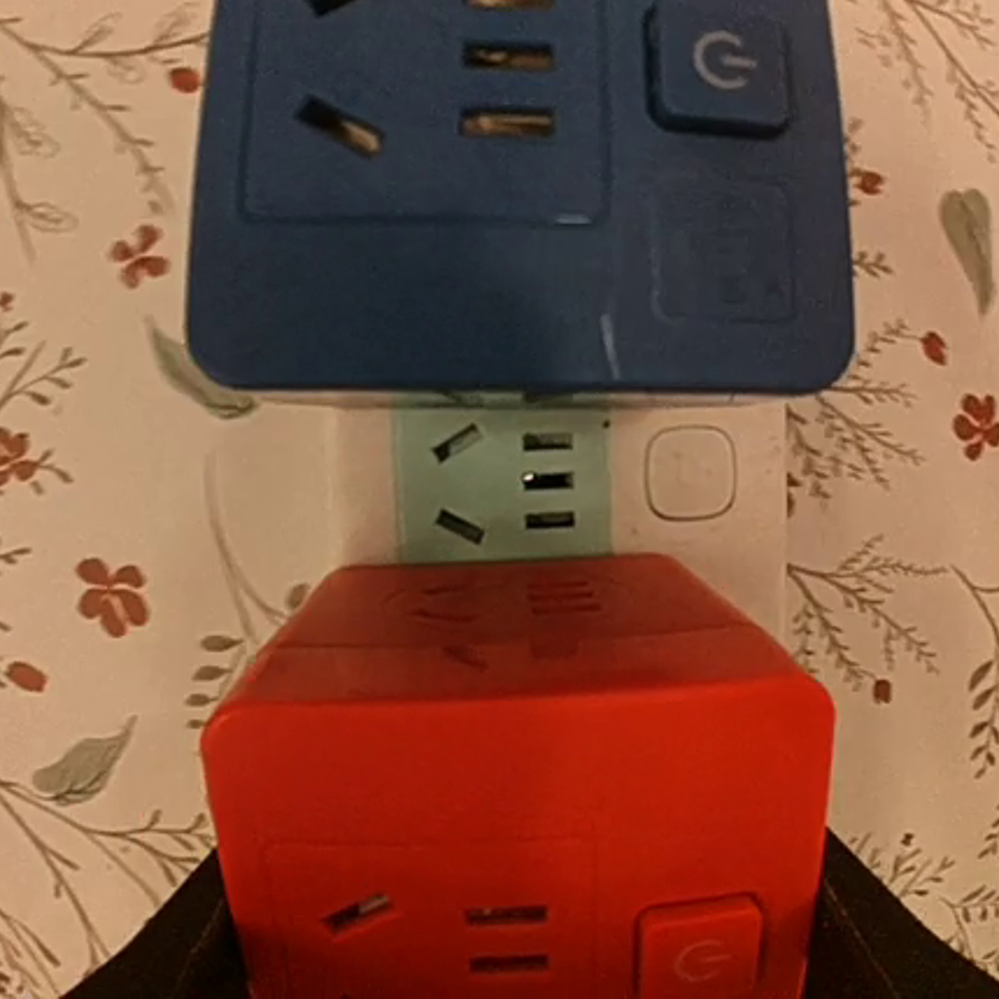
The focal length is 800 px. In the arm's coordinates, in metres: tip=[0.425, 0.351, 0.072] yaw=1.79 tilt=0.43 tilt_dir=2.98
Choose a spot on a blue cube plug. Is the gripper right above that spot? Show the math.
Blue cube plug: pixel (525, 126)
Where the gripper would land: (529, 845)
Error right in the picture: about -0.004 m
Error up in the picture: about 0.080 m
Picture right, in the arm's axes = (cos(yaw), sin(yaw)) = (cos(1.79), sin(1.79)) = (-0.217, 0.976)
Picture up, in the arm's axes = (-sin(yaw), cos(yaw)) = (-0.976, -0.217)
Move = error right * picture right + error up * picture up = -0.004 * (-0.217, 0.976) + 0.080 * (-0.976, -0.217) = (-0.077, -0.021) m
New position = tip + move = (0.425, 0.351) + (-0.077, -0.021) = (0.348, 0.330) m
Length of the move = sqrt((-0.077)^2 + (-0.021)^2) = 0.080 m
Lined up (within 0.02 m)? 0.080 >= 0.02, so no
